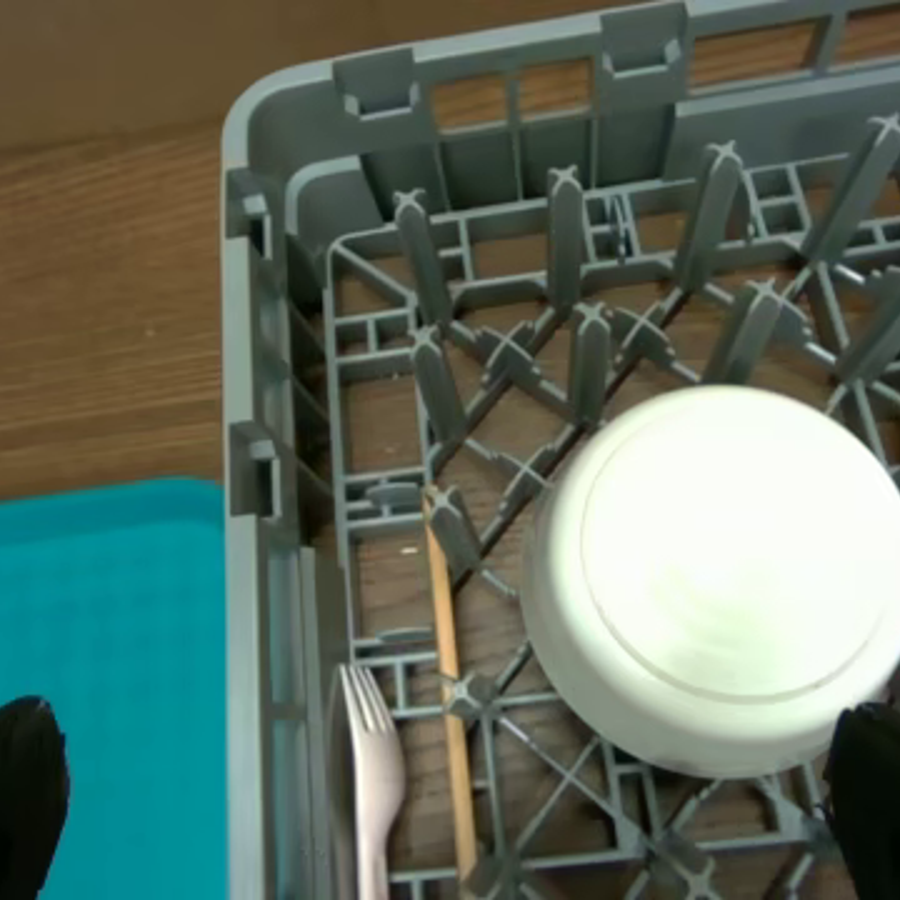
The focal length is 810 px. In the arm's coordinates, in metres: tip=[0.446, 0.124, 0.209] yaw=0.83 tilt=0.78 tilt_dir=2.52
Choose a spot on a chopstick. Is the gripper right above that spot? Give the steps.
Chopstick: at (451, 701)
Spot straight below the gripper: (514, 742)
Offset right in the picture ~ -0.020 m
Offset up in the picture ~ 0.013 m
Picture right, in the arm's axes = (cos(yaw), sin(yaw)) = (cos(0.83), sin(0.83)) = (0.675, 0.738)
Picture up, in the arm's axes = (-sin(yaw), cos(yaw)) = (-0.738, 0.675)
Move = offset right * picture right + offset up * picture up = -0.020 * (0.675, 0.738) + 0.013 * (-0.738, 0.675) = (-0.023, -0.006) m
New position = tip + move = (0.446, 0.124) + (-0.023, -0.006) = (0.423, 0.118) m
Length of the move = sqrt((-0.023)**2 + (-0.006)**2) = 0.024 m
Lined up (within 0.02 m)? 0.024 >= 0.02, so no
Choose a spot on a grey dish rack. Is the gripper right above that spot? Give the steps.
Grey dish rack: at (258, 298)
Spot straight below the gripper: (514, 742)
Offset right in the picture ~ -0.078 m
Offset up in the picture ~ 0.137 m
Picture right, in the arm's axes = (cos(yaw), sin(yaw)) = (cos(0.83), sin(0.83)) = (0.675, 0.738)
Picture up, in the arm's axes = (-sin(yaw), cos(yaw)) = (-0.738, 0.675)
Move = offset right * picture right + offset up * picture up = -0.078 * (0.675, 0.738) + 0.137 * (-0.738, 0.675) = (-0.154, 0.035) m
New position = tip + move = (0.446, 0.124) + (-0.154, 0.035) = (0.292, 0.159) m
Length of the move = sqrt((-0.154)**2 + 0.035**2) = 0.158 m
Lined up (within 0.02 m)? 0.158 >= 0.02, so no
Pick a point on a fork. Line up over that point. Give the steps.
Fork: at (373, 776)
Spot straight below the gripper: (514, 742)
Offset right in the picture ~ -0.044 m
Offset up in the picture ~ -0.011 m
Picture right, in the arm's axes = (cos(yaw), sin(yaw)) = (cos(0.83), sin(0.83)) = (0.675, 0.738)
Picture up, in the arm's axes = (-sin(yaw), cos(yaw)) = (-0.738, 0.675)
Move = offset right * picture right + offset up * picture up = -0.044 * (0.675, 0.738) + (-0.011) * (-0.738, 0.675) = (-0.022, -0.040) m
New position = tip + move = (0.446, 0.124) + (-0.022, -0.040) = (0.424, 0.084) m
Length of the move = sqrt((-0.022)**2 + (-0.040)**2) = 0.046 m
Lined up before moving (within 0.02 m)? 0.046 >= 0.02, so no
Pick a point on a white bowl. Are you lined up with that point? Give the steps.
White bowl: at (733, 588)
Spot straight below the gripper: (514, 742)
Offset right in the picture ~ 0.061 m
Offset up in the picture ~ 0.038 m
Picture right, in the arm's axes = (cos(yaw), sin(yaw)) = (cos(0.83), sin(0.83)) = (0.675, 0.738)
Picture up, in the arm's axes = (-sin(yaw), cos(yaw)) = (-0.738, 0.675)
Move = offset right * picture right + offset up * picture up = 0.061 * (0.675, 0.738) + 0.038 * (-0.738, 0.675) = (0.013, 0.071) m
New position = tip + move = (0.446, 0.124) + (0.013, 0.071) = (0.459, 0.195) m
Length of the move = sqrt(0.013**2 + 0.071**2) = 0.072 m
Lined up (within 0.02 m)? 0.072 >= 0.02, so no
